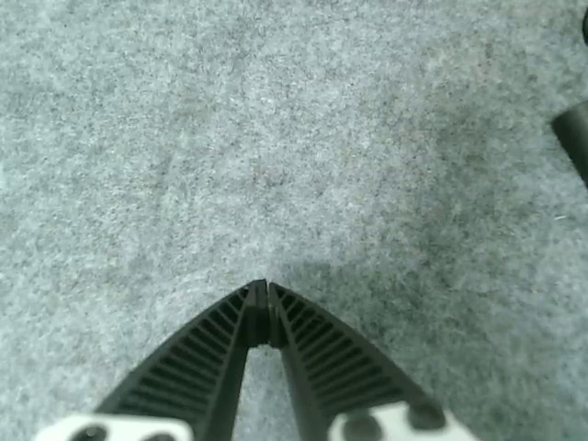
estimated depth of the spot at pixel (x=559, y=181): 15.2 cm
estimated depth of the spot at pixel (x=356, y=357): 9.3 cm
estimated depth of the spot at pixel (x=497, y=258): 14.8 cm
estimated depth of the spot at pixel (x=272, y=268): 15.0 cm
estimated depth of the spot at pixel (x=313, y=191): 15.5 cm
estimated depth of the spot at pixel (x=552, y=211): 15.0 cm
